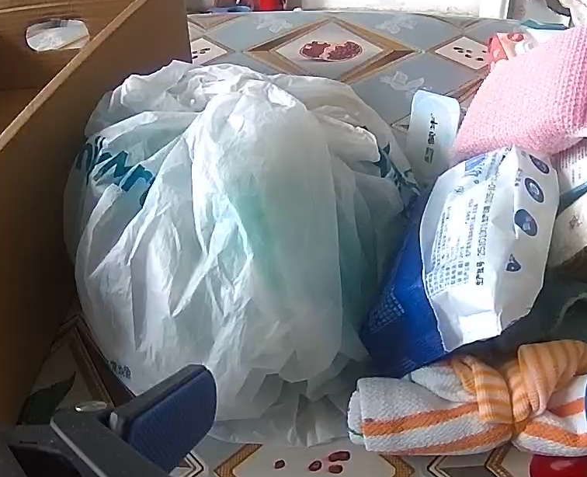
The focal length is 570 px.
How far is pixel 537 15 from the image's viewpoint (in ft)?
5.170

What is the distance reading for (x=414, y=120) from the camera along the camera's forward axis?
0.418 meters

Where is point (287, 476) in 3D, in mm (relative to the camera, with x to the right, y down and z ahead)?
(-6, 118, 275)

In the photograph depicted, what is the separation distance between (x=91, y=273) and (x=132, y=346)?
0.041 m

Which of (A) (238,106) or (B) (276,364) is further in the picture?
(A) (238,106)

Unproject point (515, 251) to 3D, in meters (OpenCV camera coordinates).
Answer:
(0.099, 0.006, 0.248)

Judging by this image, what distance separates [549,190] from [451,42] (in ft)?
1.217

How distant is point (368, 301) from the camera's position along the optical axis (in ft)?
0.967

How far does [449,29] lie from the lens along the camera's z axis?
2.046ft

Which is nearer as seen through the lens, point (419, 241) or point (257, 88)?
point (419, 241)

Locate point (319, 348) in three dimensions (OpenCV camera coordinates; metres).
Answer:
(0.011, 0.050, 0.262)

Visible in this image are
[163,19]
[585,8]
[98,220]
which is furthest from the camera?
[585,8]

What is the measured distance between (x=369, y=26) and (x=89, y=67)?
0.381 meters

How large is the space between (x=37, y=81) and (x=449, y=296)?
50.9cm

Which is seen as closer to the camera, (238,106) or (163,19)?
(238,106)

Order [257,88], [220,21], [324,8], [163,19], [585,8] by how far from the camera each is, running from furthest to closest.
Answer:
[324,8] → [220,21] → [585,8] → [163,19] → [257,88]

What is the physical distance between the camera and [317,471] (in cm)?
27.5

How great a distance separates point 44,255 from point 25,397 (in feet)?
0.276

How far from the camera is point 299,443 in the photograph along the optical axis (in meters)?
0.286

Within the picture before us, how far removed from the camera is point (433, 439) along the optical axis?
0.257 m

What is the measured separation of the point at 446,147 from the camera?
14.98 inches

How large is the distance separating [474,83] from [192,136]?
1.104 ft

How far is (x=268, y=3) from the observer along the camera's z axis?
72.69 inches
